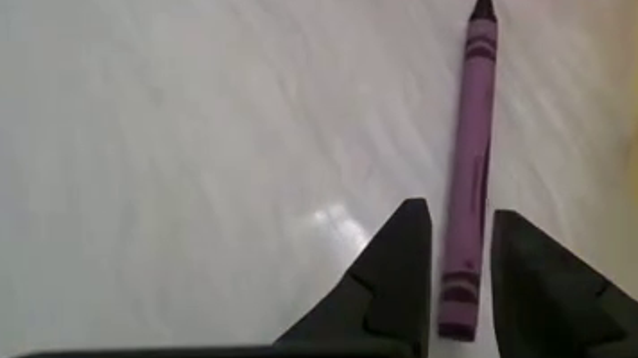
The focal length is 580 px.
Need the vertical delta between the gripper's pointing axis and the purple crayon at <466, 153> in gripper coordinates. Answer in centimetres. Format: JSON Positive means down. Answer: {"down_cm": -0.4}
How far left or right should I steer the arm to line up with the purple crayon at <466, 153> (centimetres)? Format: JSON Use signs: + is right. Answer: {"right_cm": 0.4}
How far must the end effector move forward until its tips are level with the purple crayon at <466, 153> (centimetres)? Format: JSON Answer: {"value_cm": 3.2}
